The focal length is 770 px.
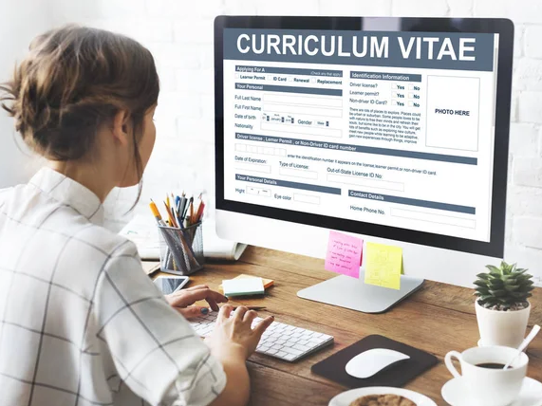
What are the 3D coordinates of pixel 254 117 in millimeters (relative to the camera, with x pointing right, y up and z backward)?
(-32, 168, -1509)

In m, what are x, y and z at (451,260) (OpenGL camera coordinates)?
(0.31, -0.10, -1.32)

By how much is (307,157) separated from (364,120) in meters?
0.14

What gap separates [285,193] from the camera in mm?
1498

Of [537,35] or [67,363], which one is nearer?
[67,363]

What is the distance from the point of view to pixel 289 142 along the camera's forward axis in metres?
1.47

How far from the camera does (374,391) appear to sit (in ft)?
3.56

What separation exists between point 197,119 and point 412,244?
961 mm

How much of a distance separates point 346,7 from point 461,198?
0.71m

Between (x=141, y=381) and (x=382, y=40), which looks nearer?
(x=141, y=381)

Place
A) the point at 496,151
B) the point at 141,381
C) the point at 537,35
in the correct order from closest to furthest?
the point at 141,381, the point at 496,151, the point at 537,35

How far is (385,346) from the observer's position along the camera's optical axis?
1254 mm

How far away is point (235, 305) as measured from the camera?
1.46 meters

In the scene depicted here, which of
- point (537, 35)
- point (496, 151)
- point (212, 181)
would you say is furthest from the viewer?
point (212, 181)

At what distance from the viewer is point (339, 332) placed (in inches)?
52.3

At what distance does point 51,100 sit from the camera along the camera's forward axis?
1.05 m

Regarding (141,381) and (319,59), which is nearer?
(141,381)

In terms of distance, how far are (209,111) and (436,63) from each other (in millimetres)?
955

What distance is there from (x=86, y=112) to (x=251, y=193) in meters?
0.55

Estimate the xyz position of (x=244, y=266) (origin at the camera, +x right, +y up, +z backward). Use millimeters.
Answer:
(-58, -138, -1687)

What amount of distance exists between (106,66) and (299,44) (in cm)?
47

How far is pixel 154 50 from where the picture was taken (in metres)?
2.19

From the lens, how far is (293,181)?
4.85ft
